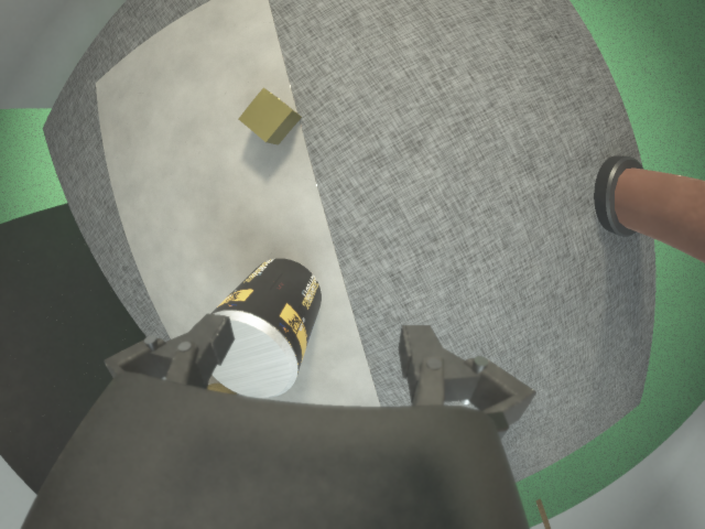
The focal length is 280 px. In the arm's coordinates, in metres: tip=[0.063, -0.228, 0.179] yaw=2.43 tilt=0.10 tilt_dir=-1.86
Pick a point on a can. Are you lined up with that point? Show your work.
Can: at (269, 327)
Going straight down, the gripper lands at: (346, 232)
Offset right in the picture ≈ -0.037 m
Offset up in the picture ≈ -0.033 m
Picture right, in the arm's axes = (cos(yaw), sin(yaw)) = (cos(2.43), sin(2.43)) = (-0.757, 0.653)
Picture up, in the arm's axes = (-sin(yaw), cos(yaw)) = (-0.653, -0.757)
Move = offset right · picture right + offset up · picture up = -0.037 · (-0.757, 0.653) + (-0.033) · (-0.653, -0.757) = (0.050, 0.001) m
New position = tip + move = (0.063, -0.228) + (0.050, 0.001) = (0.113, -0.227) m
Distance to move = √(0.050² + 0.001²) = 0.050 m
Lined up (within 0.02 m)? 0.050 ≥ 0.02, so no
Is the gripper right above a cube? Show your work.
Cube: at (269, 117)
Going straight down, the gripper lands at: (346, 232)
Offset right in the picture ≈ -0.058 m
Offset up in the picture ≈ 0.098 m
Picture right, in the arm's axes = (cos(yaw), sin(yaw)) = (cos(2.43), sin(2.43)) = (-0.757, 0.653)
Picture up, in the arm's axes = (-sin(yaw), cos(yaw)) = (-0.653, -0.757)
Move = offset right · picture right + offset up · picture up = -0.058 · (-0.757, 0.653) + 0.098 · (-0.653, -0.757) = (-0.020, -0.112) m
New position = tip + move = (0.063, -0.228) + (-0.020, -0.112) = (0.043, -0.340) m
Distance to move = √((-0.020)² + (-0.112)²) = 0.114 m
Lined up (within 0.02 m)? 0.114 ≥ 0.02, so no
